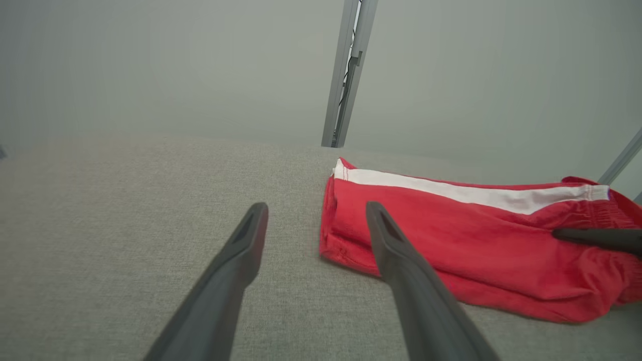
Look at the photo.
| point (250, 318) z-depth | 6.4 inches. |
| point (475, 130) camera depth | 29.2 inches. |
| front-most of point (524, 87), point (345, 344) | Point (345, 344). |
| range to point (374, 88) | 25.8 inches. |
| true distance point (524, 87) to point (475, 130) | 6.6 inches. |
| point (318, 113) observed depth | 26.5 inches. |
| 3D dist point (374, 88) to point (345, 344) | 25.1 inches. |
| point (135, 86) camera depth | 23.3 inches. |
